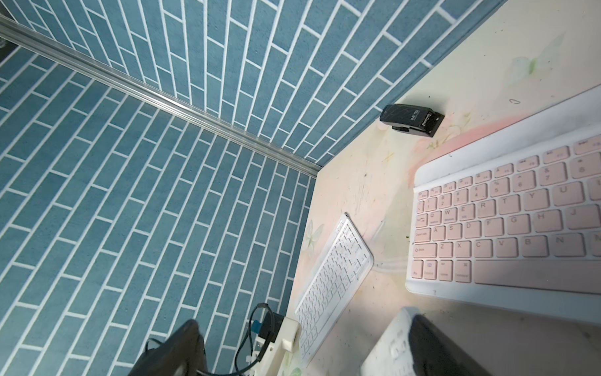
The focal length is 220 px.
Estimate, in the real 3D scene, the distance from the spot at pixel column 310, row 111 to the spot at pixel column 516, row 131. Round it.
41 centimeters
So is the spot at pixel column 320, row 143 further from the camera than 100 centimeters, would you say? Answer yes or no.
no
Estimate the distance from the camera to the spot at pixel column 149, row 51. Round it.
52 centimeters
Estimate, in the real 3D scene, the distance from the spot at pixel column 320, row 143 to the spot at pixel column 32, row 15. Round it.
72 centimeters
